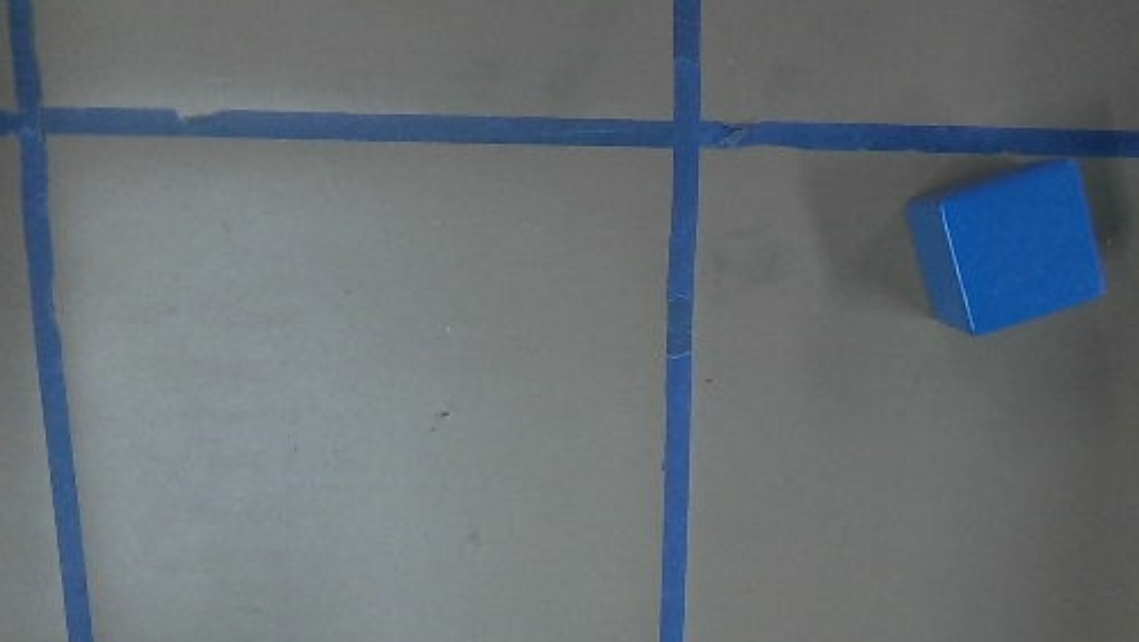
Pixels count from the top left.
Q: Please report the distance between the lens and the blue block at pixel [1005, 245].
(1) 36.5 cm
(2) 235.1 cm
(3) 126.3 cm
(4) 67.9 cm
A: (1) 36.5 cm
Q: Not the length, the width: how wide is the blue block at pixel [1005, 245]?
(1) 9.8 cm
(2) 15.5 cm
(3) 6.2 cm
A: (3) 6.2 cm
